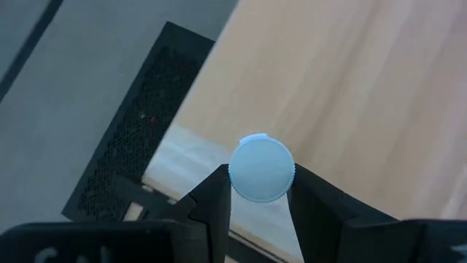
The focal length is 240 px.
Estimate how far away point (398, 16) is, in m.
0.172
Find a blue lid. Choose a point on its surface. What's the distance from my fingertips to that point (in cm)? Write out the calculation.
Where the fingertips would meet: pixel (257, 175), depth ≈ 11.0 cm
Blue lid: pixel (262, 169), depth ≈ 9.1 cm
Ahead = object depth − fingertip depth = 9.1 − 11.0 = -1.9 cm
Right of the fingertips ≈ 0.0 cm
Down from the fingertips ≈ -0.5 cm
Total distance = √(ahead² + right² + down²) = √((-1.9)² + 0.0² + (-0.5)²) = 2.0 cm
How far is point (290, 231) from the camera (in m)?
0.161
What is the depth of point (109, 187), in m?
0.582
